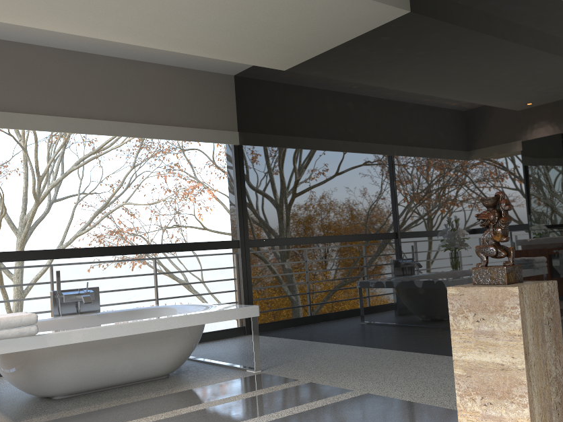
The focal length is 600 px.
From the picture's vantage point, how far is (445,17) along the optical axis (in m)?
4.60

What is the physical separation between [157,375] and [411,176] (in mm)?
2546

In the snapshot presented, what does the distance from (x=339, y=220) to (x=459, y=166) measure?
4.64ft

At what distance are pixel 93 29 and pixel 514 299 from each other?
13.0 feet

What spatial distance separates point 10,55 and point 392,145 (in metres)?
3.54

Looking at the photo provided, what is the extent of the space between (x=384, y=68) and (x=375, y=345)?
7.92 ft

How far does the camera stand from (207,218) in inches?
342

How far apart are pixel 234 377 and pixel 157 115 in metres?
3.10

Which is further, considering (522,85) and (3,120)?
(3,120)

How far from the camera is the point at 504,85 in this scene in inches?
166

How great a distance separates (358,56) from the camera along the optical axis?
5.36 m

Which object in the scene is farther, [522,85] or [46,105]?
[46,105]

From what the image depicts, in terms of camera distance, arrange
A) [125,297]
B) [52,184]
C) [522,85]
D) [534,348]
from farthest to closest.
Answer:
[52,184] → [125,297] → [522,85] → [534,348]

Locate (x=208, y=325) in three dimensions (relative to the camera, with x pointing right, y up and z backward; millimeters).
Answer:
(-1013, -1590, -8296)

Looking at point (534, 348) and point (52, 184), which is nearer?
point (534, 348)

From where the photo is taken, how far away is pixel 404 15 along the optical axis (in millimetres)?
4932

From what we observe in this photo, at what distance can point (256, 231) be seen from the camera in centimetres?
666

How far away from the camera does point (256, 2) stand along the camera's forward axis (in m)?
4.52

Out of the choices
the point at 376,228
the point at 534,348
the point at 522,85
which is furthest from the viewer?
the point at 376,228

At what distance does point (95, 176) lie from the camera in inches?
300

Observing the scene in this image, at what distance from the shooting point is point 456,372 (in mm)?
2428

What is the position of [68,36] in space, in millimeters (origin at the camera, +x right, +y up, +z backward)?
(-1942, 1590, -5515)

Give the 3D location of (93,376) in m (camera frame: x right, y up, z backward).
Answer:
(-1.29, -1.14, -4.12)
